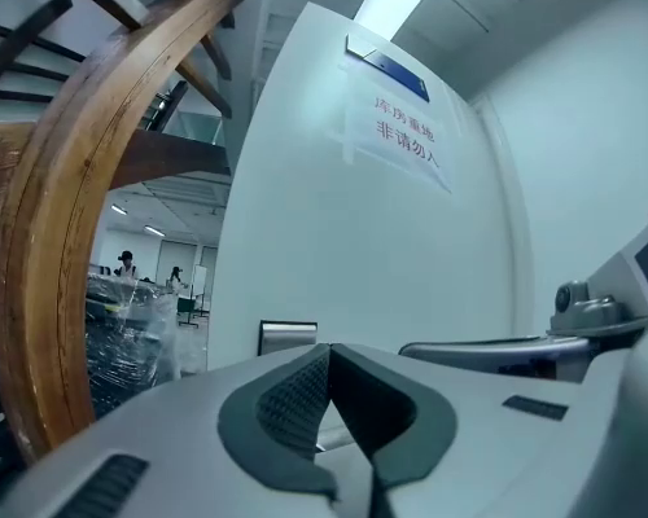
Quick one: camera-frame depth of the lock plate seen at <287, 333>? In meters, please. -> 0.230 m
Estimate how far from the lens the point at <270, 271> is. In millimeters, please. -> 235 mm
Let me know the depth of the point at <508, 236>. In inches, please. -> 22.3 in
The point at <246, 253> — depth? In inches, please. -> 8.9 in
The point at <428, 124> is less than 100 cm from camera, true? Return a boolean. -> true
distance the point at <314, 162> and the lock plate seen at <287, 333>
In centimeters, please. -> 24.1 cm
